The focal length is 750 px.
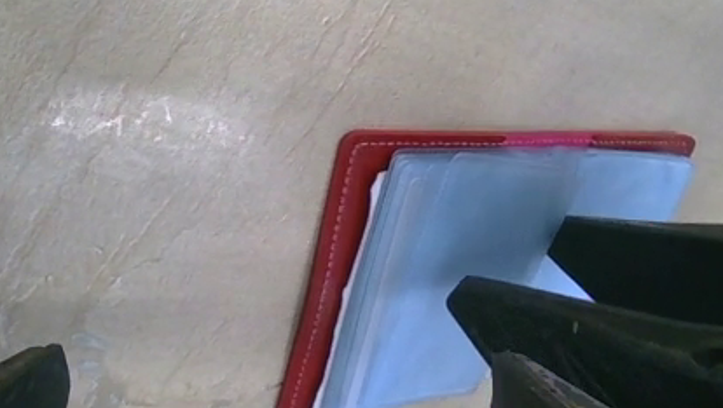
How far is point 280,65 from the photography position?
0.185m

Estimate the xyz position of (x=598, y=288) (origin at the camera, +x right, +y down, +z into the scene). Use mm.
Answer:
(80, 29, 258)

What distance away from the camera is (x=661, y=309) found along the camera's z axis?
247 mm

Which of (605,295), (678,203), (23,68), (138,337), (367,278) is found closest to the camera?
(23,68)

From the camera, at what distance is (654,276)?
0.802 ft

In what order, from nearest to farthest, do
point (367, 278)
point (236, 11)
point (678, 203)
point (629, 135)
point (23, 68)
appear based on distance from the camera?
point (23, 68) < point (236, 11) < point (367, 278) < point (629, 135) < point (678, 203)

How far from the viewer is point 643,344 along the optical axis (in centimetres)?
18.2

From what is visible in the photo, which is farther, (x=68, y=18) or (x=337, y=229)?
(x=337, y=229)

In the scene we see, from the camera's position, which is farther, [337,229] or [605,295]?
[605,295]

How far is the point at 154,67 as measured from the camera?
0.549 feet

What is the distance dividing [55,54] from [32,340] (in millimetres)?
74

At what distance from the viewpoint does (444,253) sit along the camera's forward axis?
9.34 inches

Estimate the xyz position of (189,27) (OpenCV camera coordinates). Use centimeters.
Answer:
(-3.9, -4.0, 16.8)

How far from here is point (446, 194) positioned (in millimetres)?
226

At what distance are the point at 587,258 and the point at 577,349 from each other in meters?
0.066

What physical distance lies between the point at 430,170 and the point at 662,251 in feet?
0.269

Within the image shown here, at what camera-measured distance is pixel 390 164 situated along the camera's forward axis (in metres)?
0.213

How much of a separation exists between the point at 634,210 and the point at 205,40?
0.598 feet

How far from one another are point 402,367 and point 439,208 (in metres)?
0.060

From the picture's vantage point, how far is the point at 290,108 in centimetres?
19.3

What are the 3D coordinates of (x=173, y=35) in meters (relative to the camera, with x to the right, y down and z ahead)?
(-0.042, -0.037, 0.166)

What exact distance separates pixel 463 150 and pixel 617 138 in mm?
80

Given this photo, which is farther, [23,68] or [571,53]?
[571,53]
